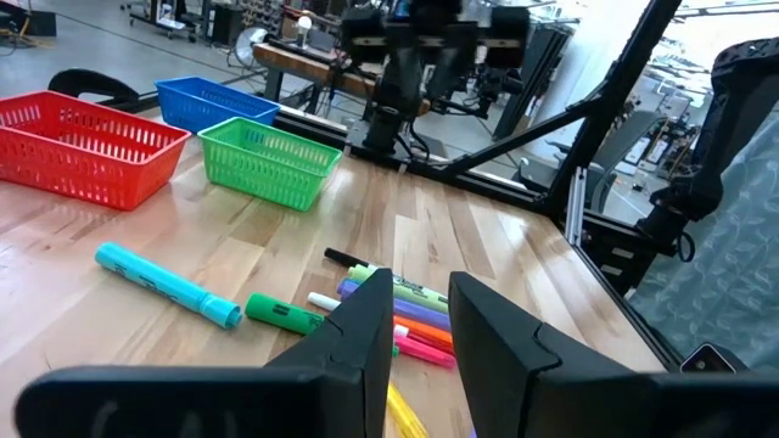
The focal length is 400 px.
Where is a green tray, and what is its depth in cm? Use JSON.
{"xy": [269, 163], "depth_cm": 45.5}
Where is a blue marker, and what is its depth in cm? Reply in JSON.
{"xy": [117, 259], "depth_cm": 30.1}
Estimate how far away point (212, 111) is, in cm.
58.0
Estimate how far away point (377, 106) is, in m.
0.710
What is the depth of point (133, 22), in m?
4.077
